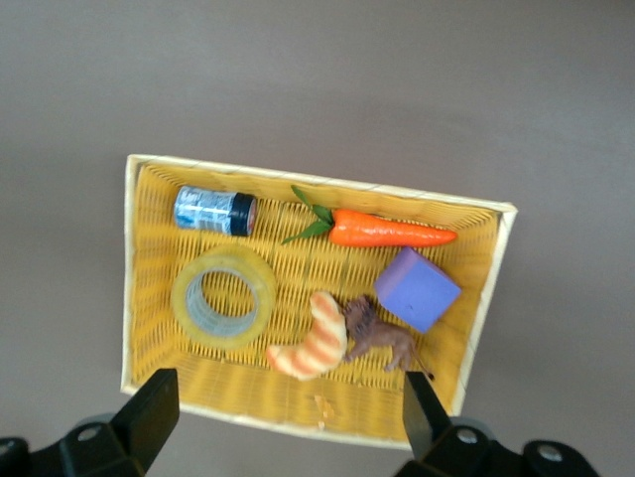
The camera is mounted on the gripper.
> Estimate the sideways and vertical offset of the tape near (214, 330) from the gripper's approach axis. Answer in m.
left by 0.108 m, then down by 0.076 m
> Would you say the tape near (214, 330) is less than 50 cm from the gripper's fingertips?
yes
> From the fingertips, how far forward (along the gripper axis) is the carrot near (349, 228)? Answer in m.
0.256 m
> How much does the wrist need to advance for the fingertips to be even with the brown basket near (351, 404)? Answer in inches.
11.2 in
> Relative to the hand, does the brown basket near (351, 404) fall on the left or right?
right
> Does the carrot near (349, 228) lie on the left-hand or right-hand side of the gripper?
right
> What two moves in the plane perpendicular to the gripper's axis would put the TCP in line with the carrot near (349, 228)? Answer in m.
right by 0.045 m, then up by 0.043 m
